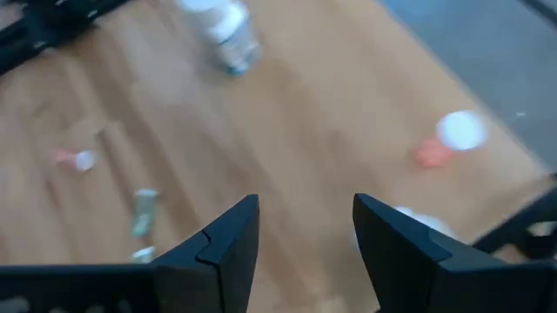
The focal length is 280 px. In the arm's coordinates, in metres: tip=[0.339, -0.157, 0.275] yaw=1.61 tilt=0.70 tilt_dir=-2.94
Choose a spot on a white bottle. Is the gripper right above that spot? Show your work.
White bottle: at (219, 16)
Going straight down, the gripper lands at: (318, 231)
Error right in the picture ≈ -0.068 m
Error up in the picture ≈ 0.156 m
Picture right, in the arm's axes = (cos(yaw), sin(yaw)) = (cos(1.61), sin(1.61)) = (-0.039, 0.999)
Picture up, in the arm's axes = (-sin(yaw), cos(yaw)) = (-0.999, -0.039)
Move = error right × picture right + error up × picture up = -0.068 × (-0.039, 0.999) + 0.156 × (-0.999, -0.039) = (-0.153, -0.074) m
Target = tip + move = (0.339, -0.157) + (-0.153, -0.074) = (0.186, -0.231) m
Length of the move = √((-0.153)² + (-0.074)²) = 0.170 m
Lined up (within 0.02 m)? 0.170 ≥ 0.02, so no
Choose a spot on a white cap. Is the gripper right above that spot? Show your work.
White cap: at (461, 127)
Going straight down, the gripper lands at: (318, 231)
Error right in the picture ≈ 0.097 m
Error up in the picture ≈ 0.060 m
Picture right, in the arm's axes = (cos(yaw), sin(yaw)) = (cos(1.61), sin(1.61)) = (-0.039, 0.999)
Picture up, in the arm's axes = (-sin(yaw), cos(yaw)) = (-0.999, -0.039)
Move = error right × picture right + error up × picture up = 0.097 × (-0.039, 0.999) + 0.060 × (-0.999, -0.039) = (-0.064, 0.095) m
Target = tip + move = (0.339, -0.157) + (-0.064, 0.095) = (0.275, -0.062) m
Length of the move = √((-0.064)² + 0.095²) = 0.115 m
Lined up (within 0.02 m)? 0.115 ≥ 0.02, so no
